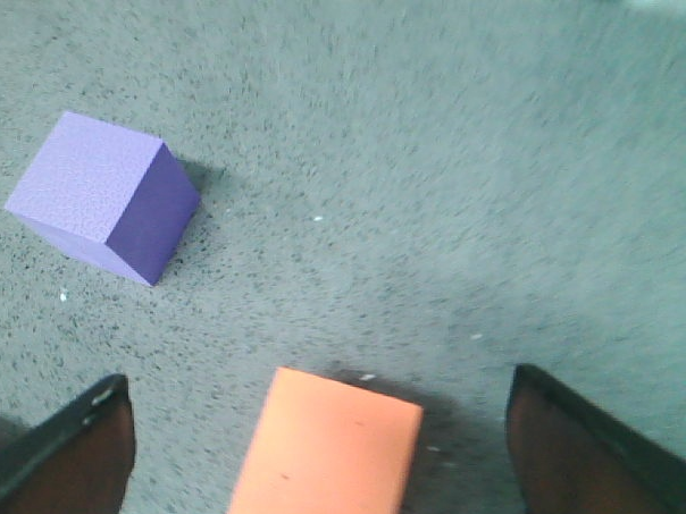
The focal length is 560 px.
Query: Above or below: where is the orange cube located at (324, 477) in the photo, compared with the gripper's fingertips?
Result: Below.
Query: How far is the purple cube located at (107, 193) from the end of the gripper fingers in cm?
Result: 19.6 cm.
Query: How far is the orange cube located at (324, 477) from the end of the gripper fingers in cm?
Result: 10.7 cm.
